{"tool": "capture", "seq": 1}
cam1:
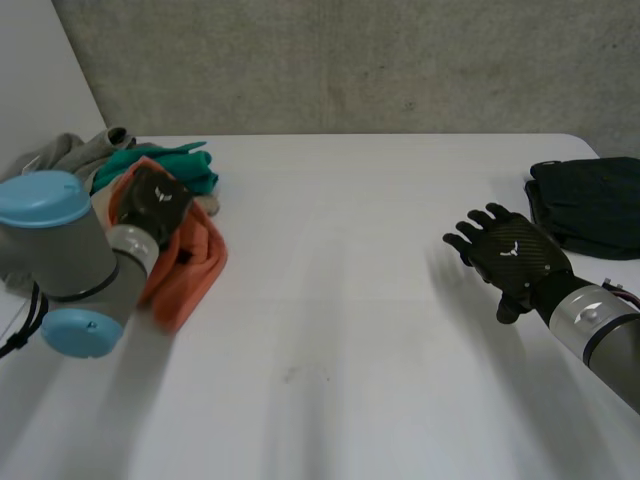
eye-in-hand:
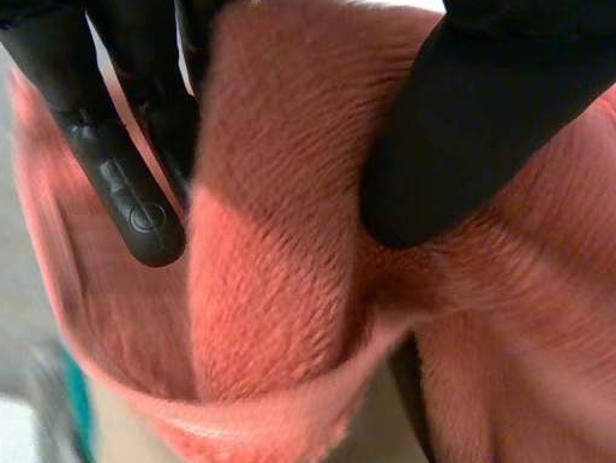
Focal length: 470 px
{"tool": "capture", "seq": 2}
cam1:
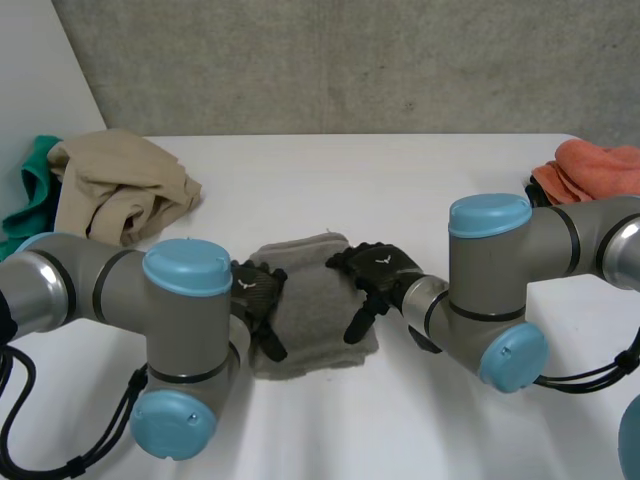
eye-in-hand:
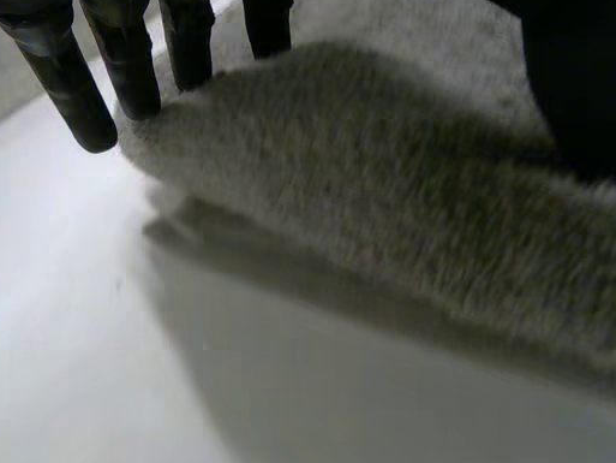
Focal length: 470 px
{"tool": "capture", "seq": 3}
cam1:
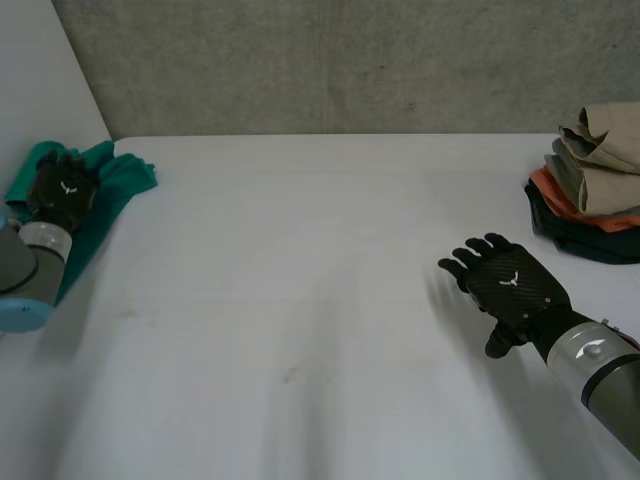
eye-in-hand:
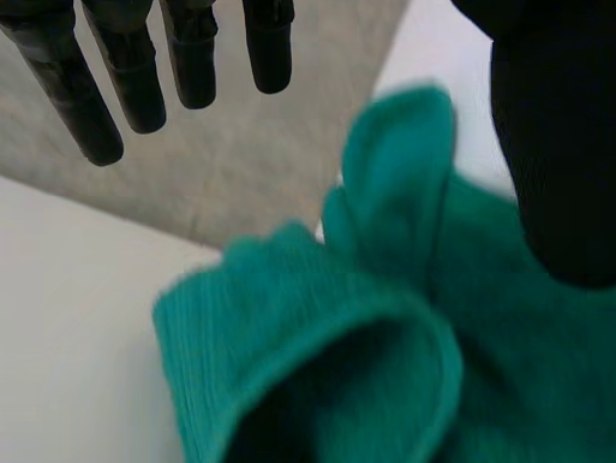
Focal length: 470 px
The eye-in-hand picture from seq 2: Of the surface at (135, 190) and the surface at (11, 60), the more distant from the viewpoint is the surface at (11, 60).
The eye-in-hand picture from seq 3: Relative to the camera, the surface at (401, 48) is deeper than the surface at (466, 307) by 26.5 cm.
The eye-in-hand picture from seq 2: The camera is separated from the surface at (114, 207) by 24.4 cm.
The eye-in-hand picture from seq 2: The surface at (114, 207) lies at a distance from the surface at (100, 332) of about 9.2 cm.
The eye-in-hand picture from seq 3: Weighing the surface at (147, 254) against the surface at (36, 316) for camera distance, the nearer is the surface at (36, 316).
